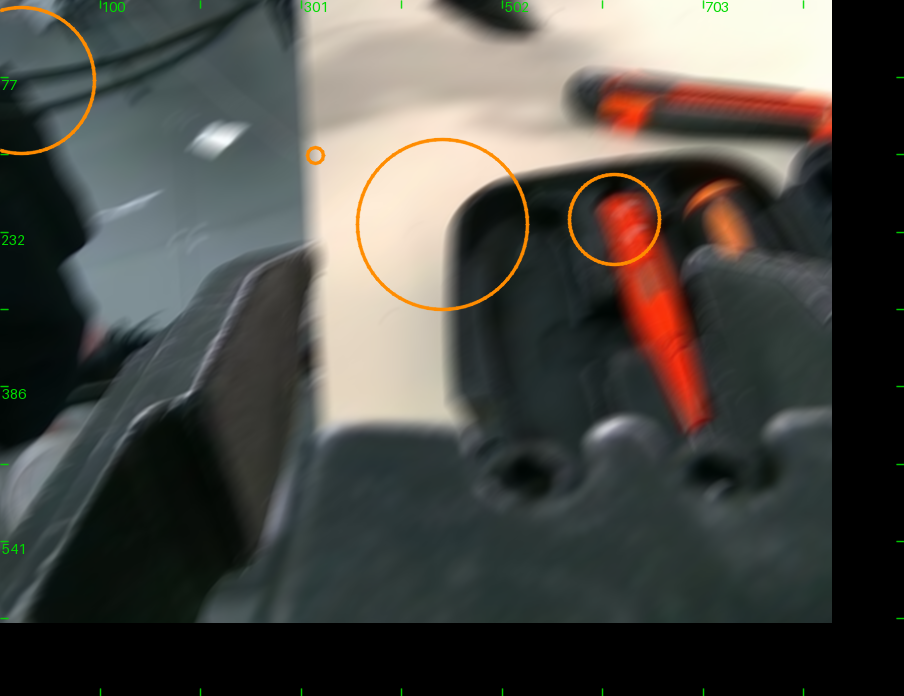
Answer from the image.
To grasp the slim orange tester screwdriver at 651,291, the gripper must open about 2 cm.
